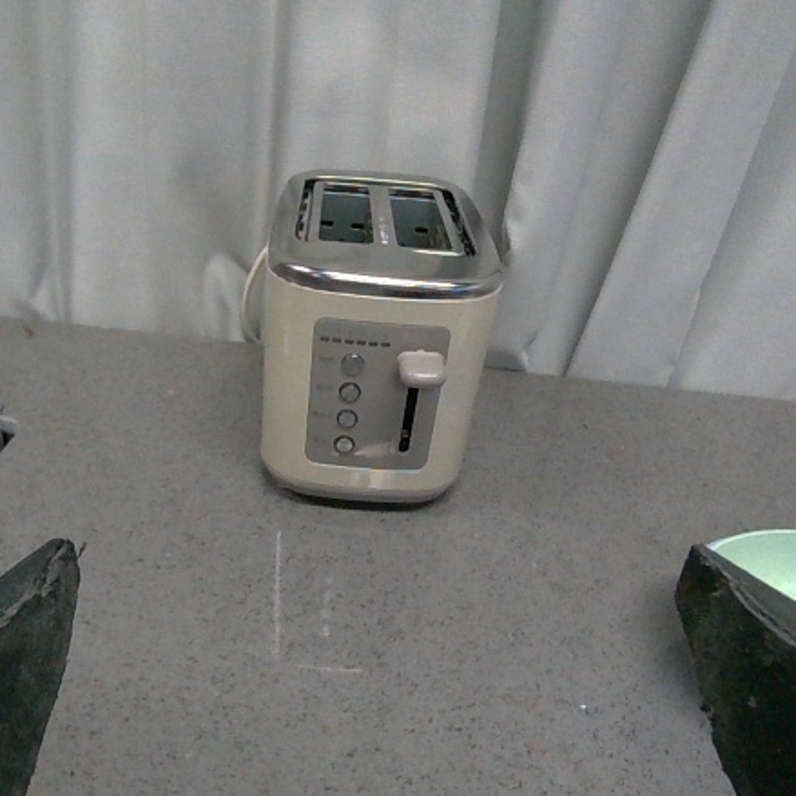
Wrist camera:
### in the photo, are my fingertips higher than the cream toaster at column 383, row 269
no

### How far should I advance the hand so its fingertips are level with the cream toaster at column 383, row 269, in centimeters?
~35 cm

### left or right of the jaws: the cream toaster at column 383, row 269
right

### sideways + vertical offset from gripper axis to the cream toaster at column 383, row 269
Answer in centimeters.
right 4 cm, down 7 cm

